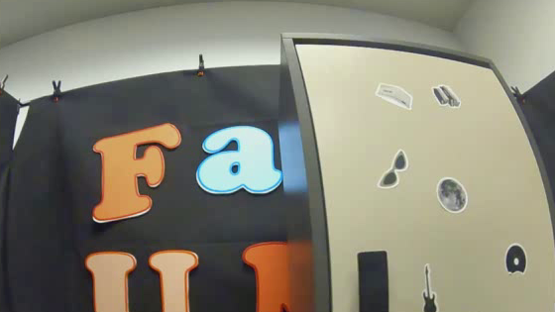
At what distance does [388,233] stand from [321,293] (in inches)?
4.11

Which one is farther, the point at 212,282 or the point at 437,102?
the point at 212,282

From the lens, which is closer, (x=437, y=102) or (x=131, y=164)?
(x=437, y=102)

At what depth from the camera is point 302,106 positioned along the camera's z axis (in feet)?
1.30

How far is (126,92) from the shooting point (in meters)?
0.95

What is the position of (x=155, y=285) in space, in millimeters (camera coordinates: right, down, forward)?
(-297, 353, 667)

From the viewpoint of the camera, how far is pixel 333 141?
1.217 feet

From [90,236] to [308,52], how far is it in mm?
732

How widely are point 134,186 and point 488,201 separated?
0.80 m

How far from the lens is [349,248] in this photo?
31.5 cm

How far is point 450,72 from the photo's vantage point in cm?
43.9

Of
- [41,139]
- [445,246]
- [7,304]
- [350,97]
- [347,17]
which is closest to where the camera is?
[445,246]

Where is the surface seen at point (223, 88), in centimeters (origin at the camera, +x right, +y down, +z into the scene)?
(-15.9, -24.5, 97.1)

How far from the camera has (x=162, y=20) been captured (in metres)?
1.68

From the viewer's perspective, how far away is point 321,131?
37.7 centimetres

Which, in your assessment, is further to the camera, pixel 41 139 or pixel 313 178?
pixel 41 139

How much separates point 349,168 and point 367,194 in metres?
0.04

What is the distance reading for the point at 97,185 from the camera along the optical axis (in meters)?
0.78

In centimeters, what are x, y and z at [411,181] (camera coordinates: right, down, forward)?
(15.8, 2.6, 35.1)

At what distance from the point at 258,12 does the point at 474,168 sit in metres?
1.79

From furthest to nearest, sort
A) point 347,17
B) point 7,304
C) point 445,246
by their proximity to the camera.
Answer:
point 347,17 → point 7,304 → point 445,246

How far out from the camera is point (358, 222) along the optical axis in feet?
1.07

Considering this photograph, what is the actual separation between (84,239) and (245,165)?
0.50 m
